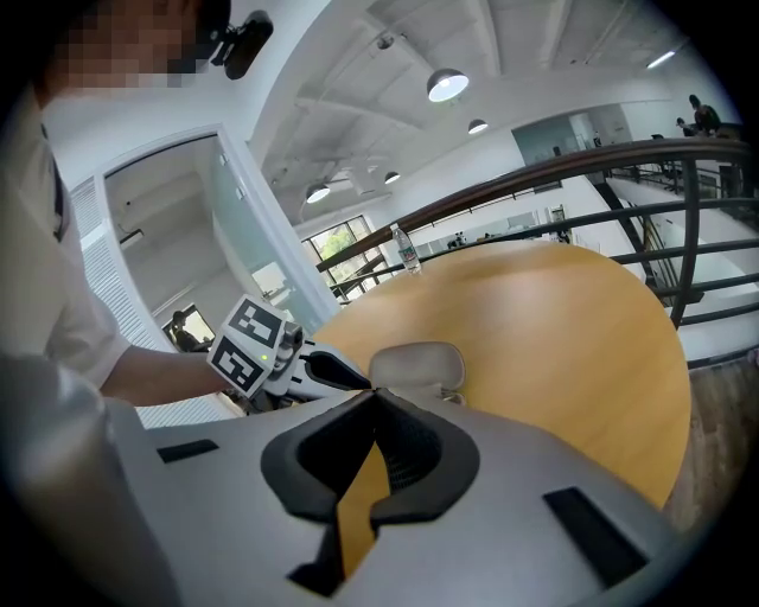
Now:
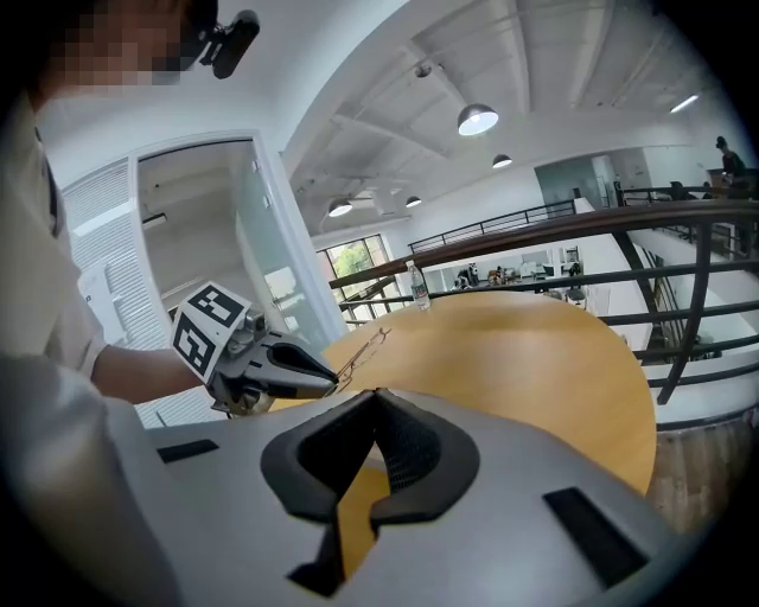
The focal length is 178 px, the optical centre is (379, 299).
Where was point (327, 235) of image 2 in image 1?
[309, 223]
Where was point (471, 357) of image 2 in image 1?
[468, 306]
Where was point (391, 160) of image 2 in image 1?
[364, 138]
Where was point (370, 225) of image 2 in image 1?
[351, 207]
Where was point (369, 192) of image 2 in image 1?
[345, 173]
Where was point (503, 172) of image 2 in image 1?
[480, 137]
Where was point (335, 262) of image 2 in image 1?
[321, 251]
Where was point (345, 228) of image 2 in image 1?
[326, 213]
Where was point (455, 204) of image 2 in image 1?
[435, 175]
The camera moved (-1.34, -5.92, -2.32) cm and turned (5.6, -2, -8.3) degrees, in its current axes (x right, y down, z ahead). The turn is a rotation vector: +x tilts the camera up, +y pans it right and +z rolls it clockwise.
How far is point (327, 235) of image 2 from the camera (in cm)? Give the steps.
Match in image 1: (309, 223)
Lens distortion: small
Without the rotation = (309, 223) rotated by (-5.6, 2, 8.3) degrees = (328, 235)
Parallax in x = 328 - 327 = 1 px, too small to triangulate
Depth: about 437.6 cm
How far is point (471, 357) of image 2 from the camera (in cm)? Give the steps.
Match in image 1: (468, 306)
Lens distortion: too large to triangulate
Depth: about 40.3 cm
